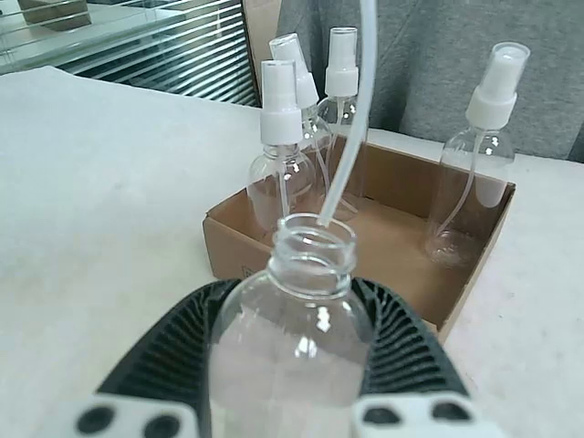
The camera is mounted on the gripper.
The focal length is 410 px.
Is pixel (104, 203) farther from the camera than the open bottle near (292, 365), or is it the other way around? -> pixel (104, 203)
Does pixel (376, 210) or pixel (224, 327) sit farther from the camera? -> pixel (376, 210)
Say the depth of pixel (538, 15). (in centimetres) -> 36.9
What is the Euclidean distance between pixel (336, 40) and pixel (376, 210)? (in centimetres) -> 14.7
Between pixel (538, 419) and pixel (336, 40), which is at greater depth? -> pixel (336, 40)
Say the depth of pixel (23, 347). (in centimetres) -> 25.2
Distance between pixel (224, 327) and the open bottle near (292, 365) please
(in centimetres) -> 2.0
